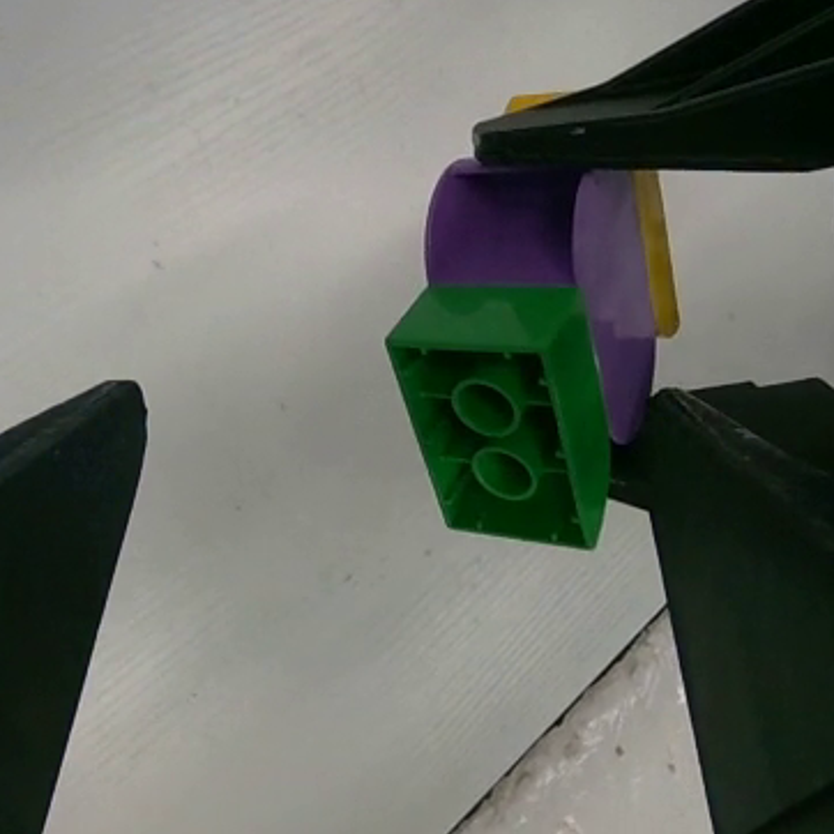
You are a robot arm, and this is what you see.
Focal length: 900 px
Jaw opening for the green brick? 0.036 meters
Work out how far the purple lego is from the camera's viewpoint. 0.171 meters
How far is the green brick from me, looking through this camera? 0.159 meters
